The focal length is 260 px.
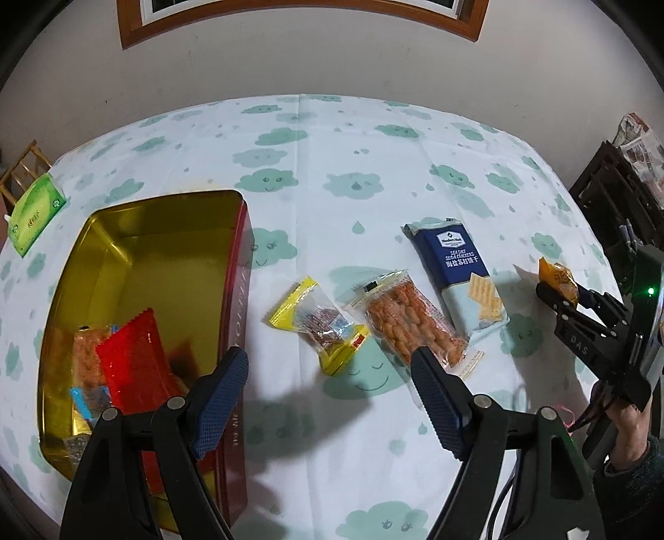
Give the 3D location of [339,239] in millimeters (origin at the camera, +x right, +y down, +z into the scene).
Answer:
(7, -38, 222)

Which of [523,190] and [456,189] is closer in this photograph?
[456,189]

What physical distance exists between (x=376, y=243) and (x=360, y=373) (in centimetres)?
11.4

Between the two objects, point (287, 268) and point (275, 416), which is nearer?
point (275, 416)

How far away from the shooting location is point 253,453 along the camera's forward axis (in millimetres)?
136

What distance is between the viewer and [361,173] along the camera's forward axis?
0.272m

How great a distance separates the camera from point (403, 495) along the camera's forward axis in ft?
0.414

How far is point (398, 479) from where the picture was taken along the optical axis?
133mm

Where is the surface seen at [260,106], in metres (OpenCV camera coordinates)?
(-0.124, -0.308, 0.358)

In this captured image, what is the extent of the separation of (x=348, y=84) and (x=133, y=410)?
3.942ft

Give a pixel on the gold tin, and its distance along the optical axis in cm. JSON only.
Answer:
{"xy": [136, 249], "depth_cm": 19.8}

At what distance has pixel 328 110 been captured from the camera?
14.01 inches

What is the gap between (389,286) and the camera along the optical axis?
18.6 cm

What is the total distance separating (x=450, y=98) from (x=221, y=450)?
1387 millimetres

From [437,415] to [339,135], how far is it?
344 millimetres

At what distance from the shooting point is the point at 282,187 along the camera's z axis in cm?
25.0

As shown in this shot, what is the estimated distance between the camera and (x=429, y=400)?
8.6 cm

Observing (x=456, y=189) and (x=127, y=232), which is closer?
(x=127, y=232)
